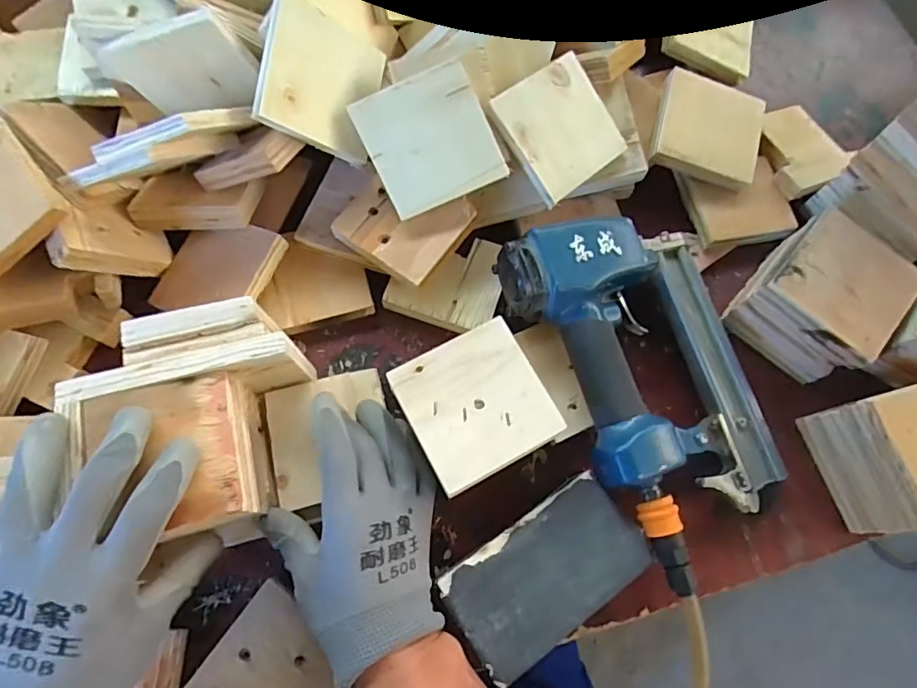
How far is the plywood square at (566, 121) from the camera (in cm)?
40.6
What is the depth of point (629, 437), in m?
0.345
